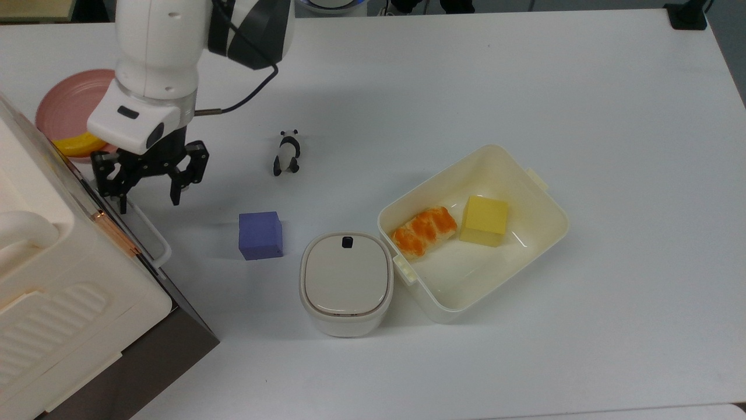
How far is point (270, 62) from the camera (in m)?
0.627
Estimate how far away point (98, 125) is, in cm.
53.9
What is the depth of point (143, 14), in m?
0.490
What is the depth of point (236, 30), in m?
0.585
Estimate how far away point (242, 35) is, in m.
0.587
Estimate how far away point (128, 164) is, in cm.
64.9
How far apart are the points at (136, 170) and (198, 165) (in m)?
0.081
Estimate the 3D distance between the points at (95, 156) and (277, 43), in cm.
26.3
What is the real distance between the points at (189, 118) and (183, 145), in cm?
5.5
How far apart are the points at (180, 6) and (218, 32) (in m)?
0.094
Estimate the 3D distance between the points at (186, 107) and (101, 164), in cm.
13.6
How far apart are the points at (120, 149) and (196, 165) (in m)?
0.099
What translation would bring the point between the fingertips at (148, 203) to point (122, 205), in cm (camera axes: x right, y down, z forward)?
-1.9, 0.3, -3.8
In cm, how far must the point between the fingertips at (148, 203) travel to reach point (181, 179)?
6.8
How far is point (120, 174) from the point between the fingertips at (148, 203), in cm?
7.2
